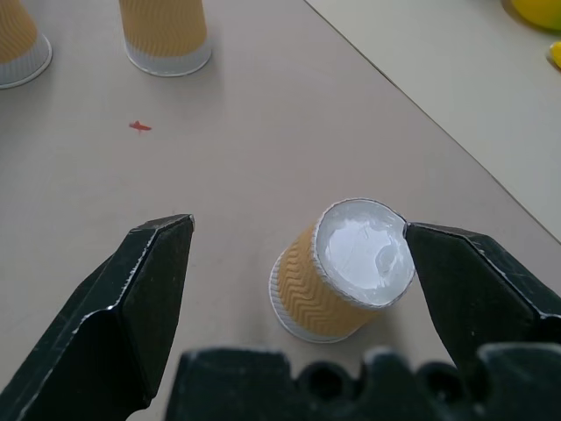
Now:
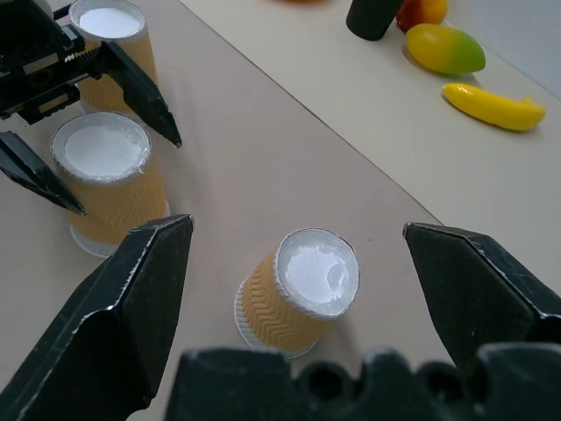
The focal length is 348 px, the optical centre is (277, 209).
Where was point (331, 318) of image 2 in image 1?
[375, 308]
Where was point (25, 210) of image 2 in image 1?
[68, 156]
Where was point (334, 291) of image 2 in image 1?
[382, 277]
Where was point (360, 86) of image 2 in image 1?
[442, 43]
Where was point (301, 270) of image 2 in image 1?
[345, 247]
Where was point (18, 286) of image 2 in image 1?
[55, 232]
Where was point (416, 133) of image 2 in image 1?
[506, 101]
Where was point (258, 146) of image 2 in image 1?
[314, 105]
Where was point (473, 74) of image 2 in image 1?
out of view
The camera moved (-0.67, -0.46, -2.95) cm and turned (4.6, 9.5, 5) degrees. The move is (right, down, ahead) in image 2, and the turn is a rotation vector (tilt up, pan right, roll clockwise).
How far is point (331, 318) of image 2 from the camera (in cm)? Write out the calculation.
Match in image 1: (375, 308)
Lens distortion: small
Corrected for the turn = (375, 308) rotated by (-4.6, -9.5, -5) degrees = (326, 329)
Shift in y = 329 - 318 = 11 px
Pixels from centre = 329 - 209 = 120 px
Depth = (focal length * move down - pixels from centre * move ahead) / shift = (348 * (-0.46) - 120 * (-2.95)) / 11 = (-160.08 - (-354)) / 11 = 193.92 / 11 = 17.6 cm
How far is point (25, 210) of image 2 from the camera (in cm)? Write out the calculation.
Match in image 1: (68, 156)
Lens distortion: small
Corrected for the turn = (68, 156) rotated by (-4.6, -9.5, -5) degrees = (-21, 203)
Shift in x = -21 - 25 = -46 px
Pixels from centre = -21 - 277 = -298 px
Depth = (focal length * move right - pixels from centre * move ahead) / shift = (348 * (-0.67) - (-298) * (-2.95)) / (-46) = (-233.16 - 879.1) / (-46) = -1112.26 / (-46) = 24.2 cm
